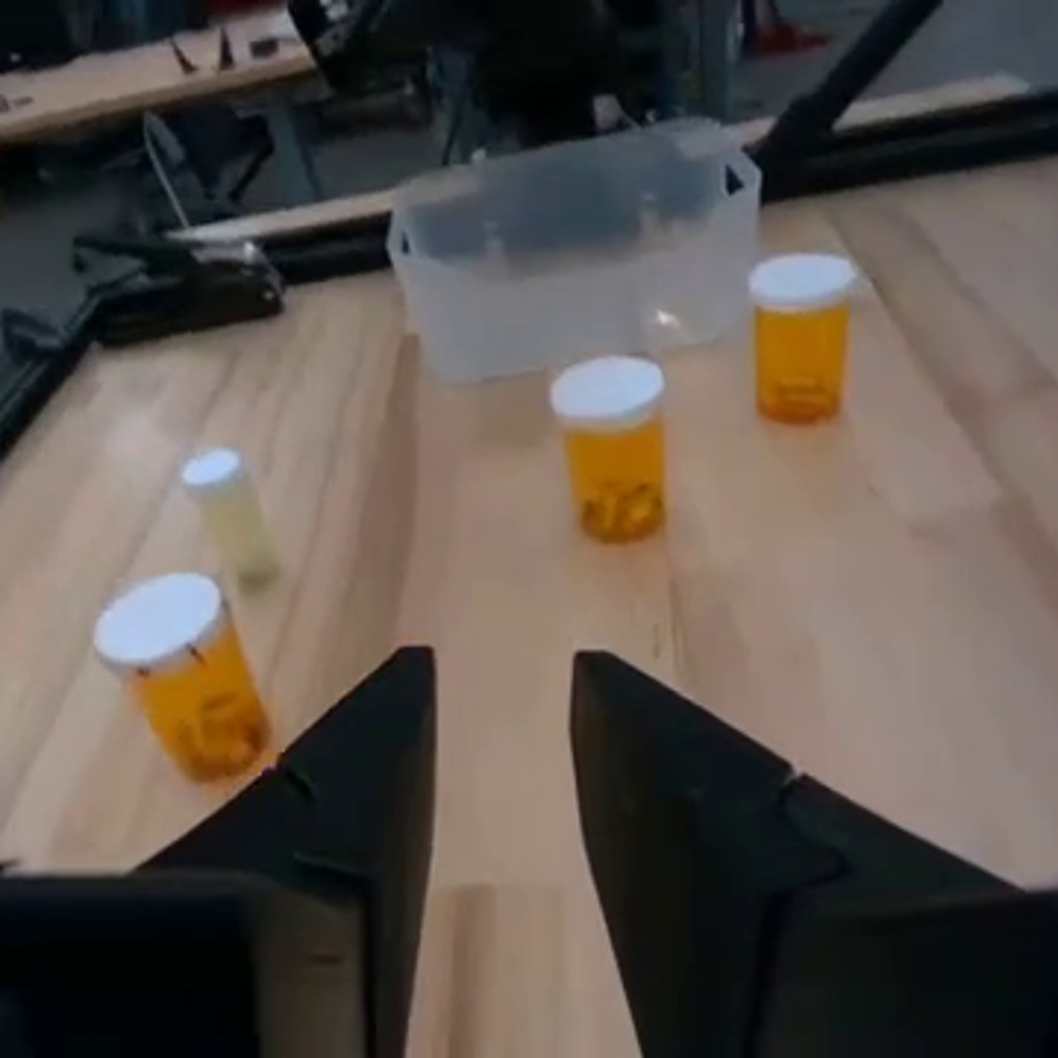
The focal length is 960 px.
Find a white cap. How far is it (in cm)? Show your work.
Position in the image: (606, 392)
Opposite edges: (551, 392), (662, 392)
Size in pixels = 662 - 551 = 111 px
Actual size ≈ 4.4 cm
Depth = focal length * actual size / size in pixels = 960 * 4.4 / 111 = 38.1 cm
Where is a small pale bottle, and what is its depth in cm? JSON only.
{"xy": [213, 474], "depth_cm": 39.8}
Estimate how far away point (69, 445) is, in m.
0.58
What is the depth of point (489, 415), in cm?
50.3
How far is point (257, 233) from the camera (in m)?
0.76
